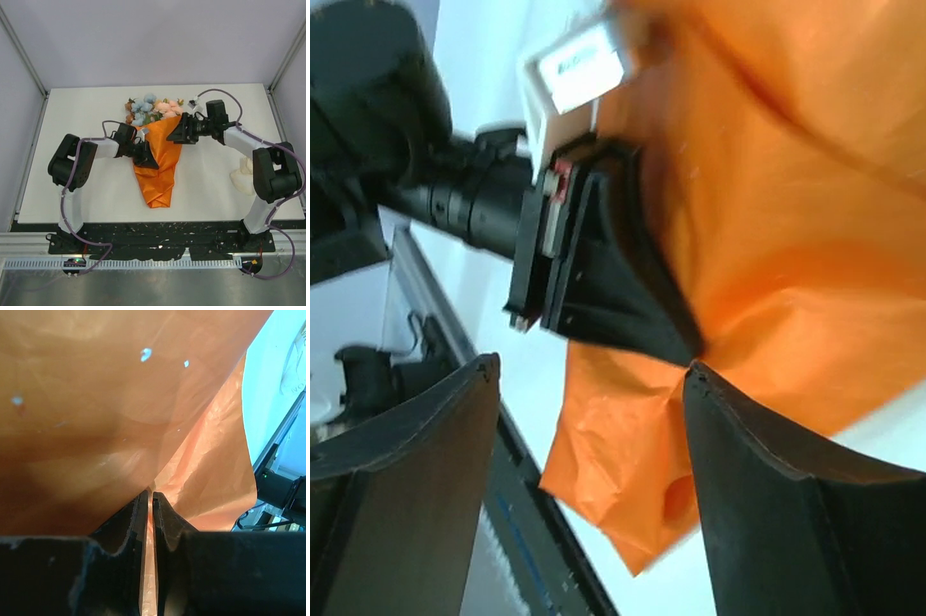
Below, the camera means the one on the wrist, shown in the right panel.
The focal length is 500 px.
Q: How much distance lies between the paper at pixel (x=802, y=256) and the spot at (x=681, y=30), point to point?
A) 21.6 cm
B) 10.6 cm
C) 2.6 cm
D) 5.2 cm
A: B
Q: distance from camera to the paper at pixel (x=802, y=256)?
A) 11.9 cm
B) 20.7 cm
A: B
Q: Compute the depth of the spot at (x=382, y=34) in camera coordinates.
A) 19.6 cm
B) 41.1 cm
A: A
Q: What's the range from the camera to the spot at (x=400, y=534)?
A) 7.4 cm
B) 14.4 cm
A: A
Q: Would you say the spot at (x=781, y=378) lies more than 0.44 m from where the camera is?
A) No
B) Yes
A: A
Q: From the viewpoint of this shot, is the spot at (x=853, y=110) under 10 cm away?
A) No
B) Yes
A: A
